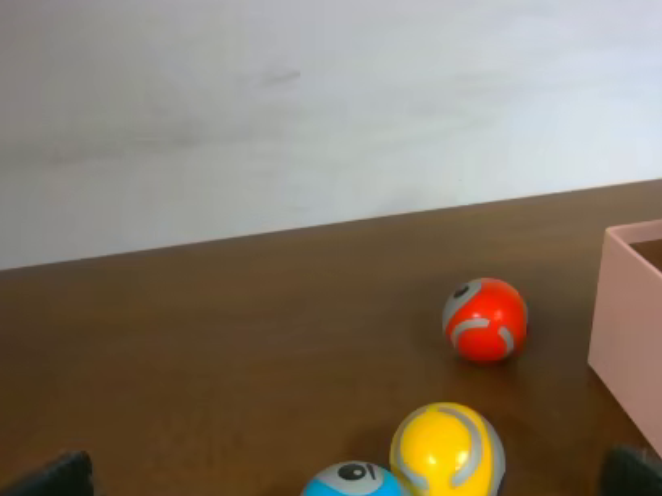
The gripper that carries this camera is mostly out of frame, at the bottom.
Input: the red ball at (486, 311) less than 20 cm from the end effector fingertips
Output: No
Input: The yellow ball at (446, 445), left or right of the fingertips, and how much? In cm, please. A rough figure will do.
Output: The horizontal offset in the image from the tool tip to the yellow ball at (446, 445) is 4 cm to the right.
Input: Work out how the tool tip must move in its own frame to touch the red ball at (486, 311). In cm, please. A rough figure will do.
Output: The TCP reaches the red ball at (486, 311) after a tool-frame translation of 9 cm to the right, 9 cm down and 24 cm forward.
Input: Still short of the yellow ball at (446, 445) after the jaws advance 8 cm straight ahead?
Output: Yes
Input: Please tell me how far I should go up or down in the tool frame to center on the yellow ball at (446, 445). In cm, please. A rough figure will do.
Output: For the arm to point straight at the yellow ball at (446, 445), its up/down shift in the gripper's frame is 10 cm down.
